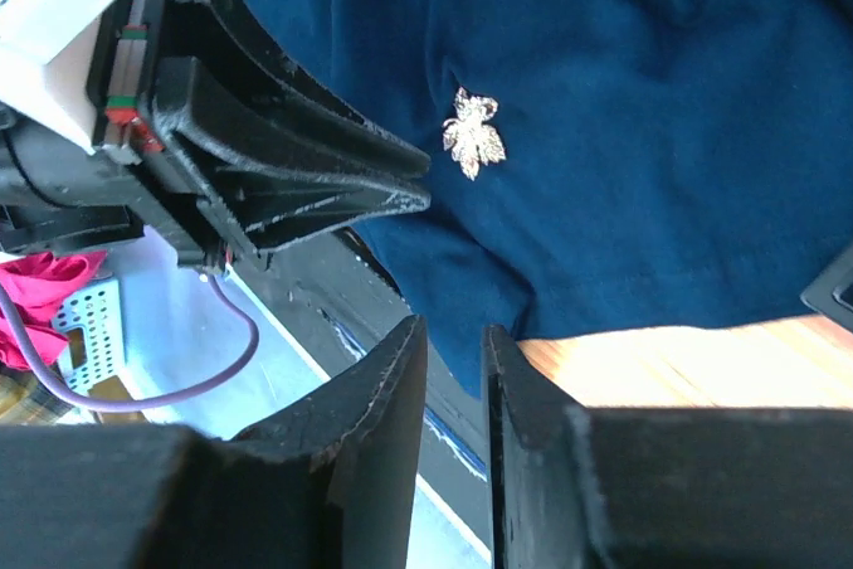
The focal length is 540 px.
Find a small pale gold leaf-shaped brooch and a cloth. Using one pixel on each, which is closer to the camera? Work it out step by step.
Small pale gold leaf-shaped brooch: pixel (469, 137), depth: about 26.2 cm
Cloth: pixel (732, 97), depth: about 18.1 cm
Compare the depths: 18.1 < 26.2
Answer: cloth
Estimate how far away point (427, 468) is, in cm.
37.1
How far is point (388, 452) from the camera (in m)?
0.10
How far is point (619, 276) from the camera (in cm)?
23.2
